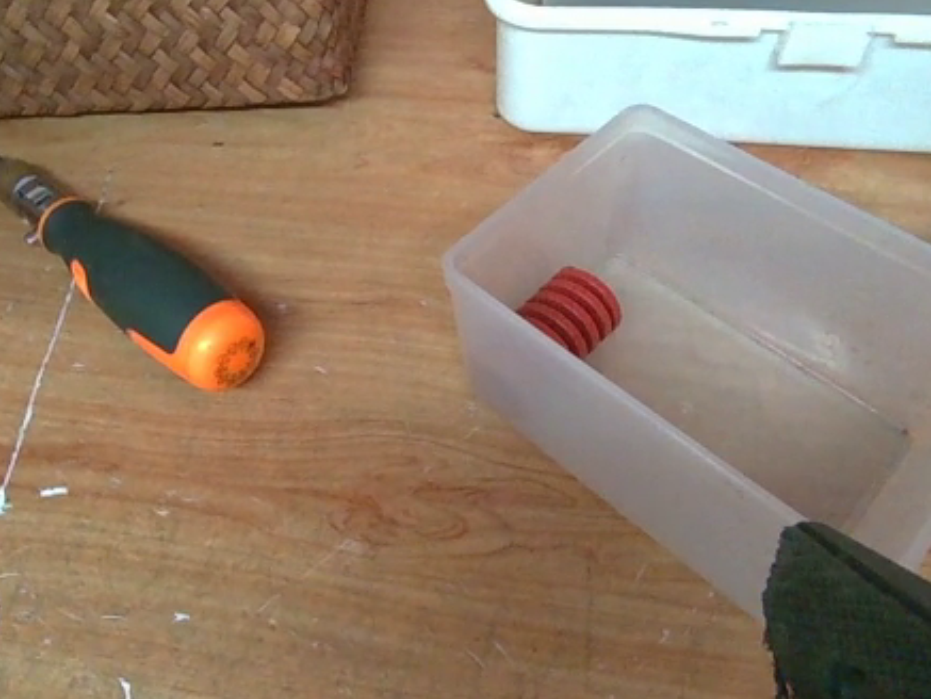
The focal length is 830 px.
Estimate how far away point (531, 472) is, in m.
0.286
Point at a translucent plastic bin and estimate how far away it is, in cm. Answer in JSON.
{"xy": [806, 365], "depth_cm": 30.1}
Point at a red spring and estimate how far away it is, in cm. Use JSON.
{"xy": [574, 307], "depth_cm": 29.1}
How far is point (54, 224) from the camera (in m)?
0.342
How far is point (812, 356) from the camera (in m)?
0.298
